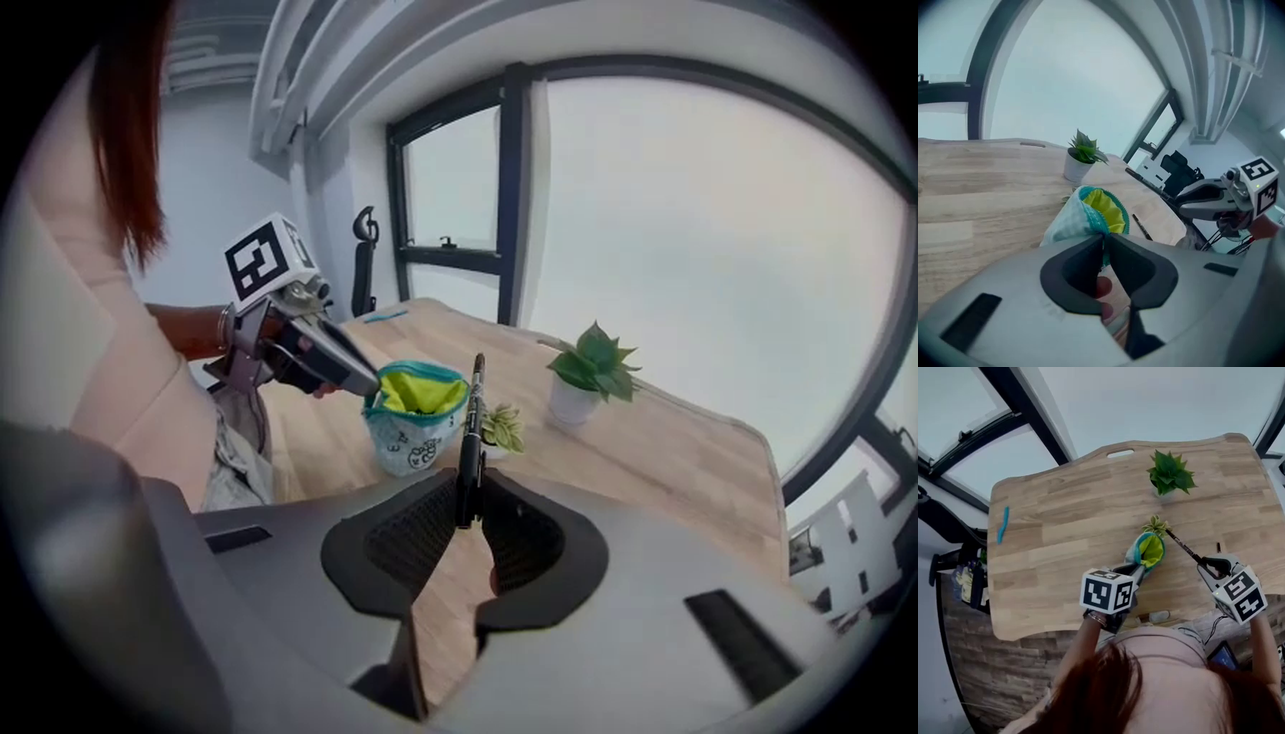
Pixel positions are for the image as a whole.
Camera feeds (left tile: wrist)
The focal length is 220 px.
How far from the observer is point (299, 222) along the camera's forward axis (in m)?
1.367

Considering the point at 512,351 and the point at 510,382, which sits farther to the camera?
the point at 512,351

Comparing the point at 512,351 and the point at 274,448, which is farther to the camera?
the point at 512,351

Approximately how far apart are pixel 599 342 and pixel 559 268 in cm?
65.7

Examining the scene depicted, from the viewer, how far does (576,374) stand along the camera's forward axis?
0.314 metres

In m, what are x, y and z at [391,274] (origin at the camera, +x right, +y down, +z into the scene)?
(-0.567, -0.672, 1.464)

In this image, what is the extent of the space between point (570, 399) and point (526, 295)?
78.6 cm

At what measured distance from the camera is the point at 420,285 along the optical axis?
58.51 inches

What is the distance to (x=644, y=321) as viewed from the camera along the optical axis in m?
0.703

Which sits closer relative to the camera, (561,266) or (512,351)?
(512,351)

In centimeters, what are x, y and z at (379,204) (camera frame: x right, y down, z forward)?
(-58.9, -105.8, 115.7)

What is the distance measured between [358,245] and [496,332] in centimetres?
109.3

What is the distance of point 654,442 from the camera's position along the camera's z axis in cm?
32.9

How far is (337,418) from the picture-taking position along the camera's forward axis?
1.275ft

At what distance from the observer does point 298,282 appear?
16.3 centimetres

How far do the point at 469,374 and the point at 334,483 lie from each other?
0.354 metres

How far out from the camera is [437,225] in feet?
3.805
